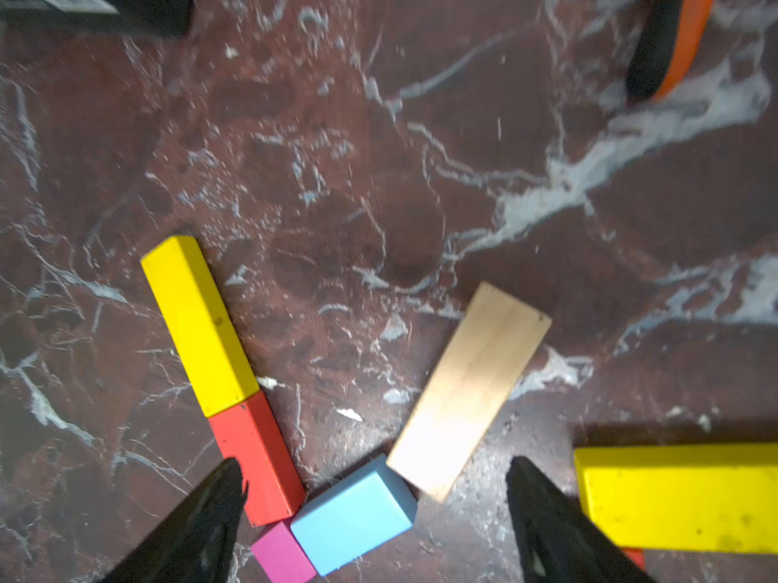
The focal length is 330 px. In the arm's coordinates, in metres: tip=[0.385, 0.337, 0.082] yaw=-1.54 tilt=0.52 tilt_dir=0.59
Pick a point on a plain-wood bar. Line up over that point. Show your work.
Plain-wood bar: pixel (469, 388)
Going straight down, the gripper lands at: (414, 393)
Offset right in the image ≈ 0.025 m
Offset up in the image ≈ 0.009 m
Image right, in the arm's axes = (cos(yaw), sin(yaw)) = (cos(-1.54), sin(-1.54)) = (0.031, -1.000)
Image up, in the arm's axes = (-sin(yaw), cos(yaw)) = (1.000, 0.031)
Move = offset right × image right + offset up × image up = 0.025 × (0.031, -1.000) + 0.009 × (1.000, 0.031) = (0.010, -0.025) m
New position = tip + move = (0.385, 0.337) + (0.010, -0.025) = (0.395, 0.312) m
Length of the move = √(0.010² + (-0.025)²) = 0.027 m
Lined up before moving (within 0.02 m)? 0.027 ≥ 0.02, so no
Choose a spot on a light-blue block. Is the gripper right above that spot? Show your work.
Light-blue block: pixel (352, 514)
Going straight down, the gripper lands at: (414, 393)
Offset right in the image ≈ -0.028 m
Offset up in the image ≈ -0.054 m
Image right, in the arm's axes = (cos(yaw), sin(yaw)) = (cos(-1.54), sin(-1.54)) = (0.031, -1.000)
Image up, in the arm's axes = (-sin(yaw), cos(yaw)) = (1.000, 0.031)
Move = offset right × image right + offset up × image up = -0.028 × (0.031, -1.000) + (-0.054) × (1.000, 0.031) = (-0.055, 0.026) m
New position = tip + move = (0.385, 0.337) + (-0.055, 0.026) = (0.330, 0.363) m
Length of the move = √((-0.055)² + 0.026²) = 0.061 m
Lined up (within 0.02 m)? 0.061 ≥ 0.02, so no
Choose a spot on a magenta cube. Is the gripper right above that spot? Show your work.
Magenta cube: pixel (281, 555)
Going straight down, the gripper lands at: (414, 393)
Offset right in the image ≈ -0.069 m
Offset up in the image ≈ -0.085 m
Image right, in the arm's axes = (cos(yaw), sin(yaw)) = (cos(-1.54), sin(-1.54)) = (0.031, -1.000)
Image up, in the arm's axes = (-sin(yaw), cos(yaw)) = (1.000, 0.031)
Move = offset right × image right + offset up × image up = -0.069 × (0.031, -1.000) + (-0.085) × (1.000, 0.031) = (-0.087, 0.066) m
New position = tip + move = (0.385, 0.337) + (-0.087, 0.066) = (0.298, 0.403) m
Length of the move = √((-0.087)² + 0.066²) = 0.109 m
Lined up (within 0.02 m)? 0.109 ≥ 0.02, so no
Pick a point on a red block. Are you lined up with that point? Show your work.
Red block: pixel (256, 459)
Going straight down, the gripper lands at: (414, 393)
Offset right in the image ≈ -0.081 m
Offset up in the image ≈ -0.038 m
Image right, in the arm's axes = (cos(yaw), sin(yaw)) = (cos(-1.54), sin(-1.54)) = (0.031, -1.000)
Image up, in the arm's axes = (-sin(yaw), cos(yaw)) = (1.000, 0.031)
Move = offset right × image right + offset up × image up = -0.081 × (0.031, -1.000) + (-0.038) × (1.000, 0.031) = (-0.041, 0.080) m
New position = tip + move = (0.385, 0.337) + (-0.041, 0.080) = (0.344, 0.417) m
Length of the move = √((-0.041)² + 0.080²) = 0.090 m
Lined up (within 0.02 m)? 0.090 ≥ 0.02, so no
